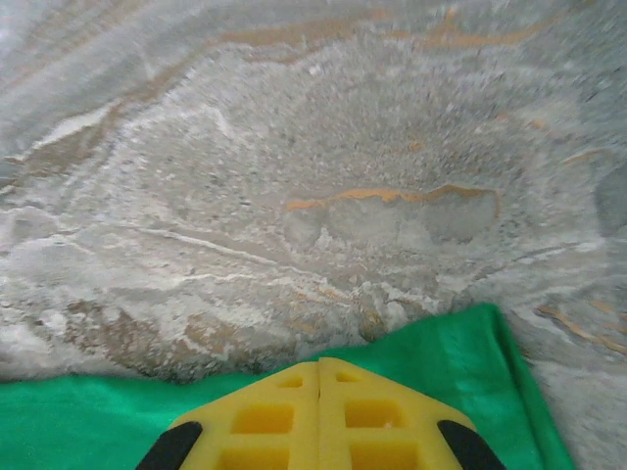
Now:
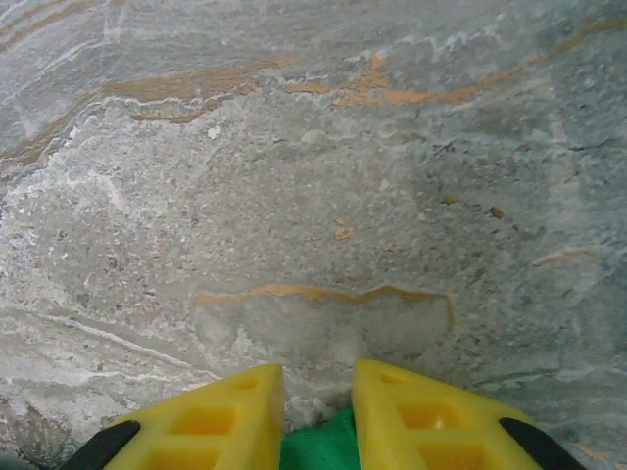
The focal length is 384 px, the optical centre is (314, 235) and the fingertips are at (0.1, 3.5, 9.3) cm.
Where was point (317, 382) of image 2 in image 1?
[385, 268]
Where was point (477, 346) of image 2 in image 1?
[516, 228]
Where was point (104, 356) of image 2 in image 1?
[197, 262]
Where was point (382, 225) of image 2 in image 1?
[447, 138]
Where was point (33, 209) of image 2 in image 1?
[146, 138]
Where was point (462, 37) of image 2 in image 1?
out of view
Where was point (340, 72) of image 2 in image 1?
[421, 23]
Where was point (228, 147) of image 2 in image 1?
[326, 81]
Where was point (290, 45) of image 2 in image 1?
[382, 2]
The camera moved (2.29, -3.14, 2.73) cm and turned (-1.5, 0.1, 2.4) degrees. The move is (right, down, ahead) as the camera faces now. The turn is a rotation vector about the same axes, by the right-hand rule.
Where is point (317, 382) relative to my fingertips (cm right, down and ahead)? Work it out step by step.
Match in image 1: (385, 268)
Lens distortion: small
Without the rotation = (385, 268) rotated by (1.5, -0.1, -2.4) degrees = (385, 255)
Shift in y = 255 - 382 = -127 px
Pixels from centre = 255 - 235 = 20 px
Depth = (focal length * move down - pixels from centre * move ahead) / shift = (384 * (-3.14) - 20 * 2.73) / (-127) = (-1205.76 - 54.6) / (-127) = -1260.36 / (-127) = 9.9 cm
Right of the camera = (x - centre x) * depth / focal length = (317 - 314) * 9.9 / 384 = 0.1 cm
Down from the camera = (y - centre y) * depth / focal length = (382 - 235) * 9.9 / 384 = 3.8 cm
Offset = (right, down, depth) - fingertips = (0.1, 3.8, 9.9) - (0.1, 3.5, 9.3) = (0.0, 0.3, 0.6) cm
Between the fingers? yes
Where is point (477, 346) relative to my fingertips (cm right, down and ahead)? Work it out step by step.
Match in image 1: (516, 228)
Lens distortion: small
Without the rotation = (516, 228) rotated by (1.5, -0.1, -2.4) degrees = (515, 210)
Shift in y = 210 - 346 = -136 px
Pixels from centre = 210 - 235 = -25 px
Depth = (focal length * move down - pixels from centre * move ahead) / shift = (384 * (-3.14) - (-25) * 2.73) / (-136) = (-1205.76 - (-68.25)) / (-136) = -1137.51 / (-136) = 8.4 cm
Right of the camera = (x - centre x) * depth / focal length = (477 - 314) * 8.4 / 384 = 3.6 cm
Down from the camera = (y - centre y) * depth / focal length = (346 - 235) * 8.4 / 384 = 2.4 cm
Offset = (right, down, depth) - fingertips = (3.6, 2.4, 8.4) - (0.1, 3.5, 9.3) = (3.5, -1.1, -0.9) cm
Between the fingers? maybe
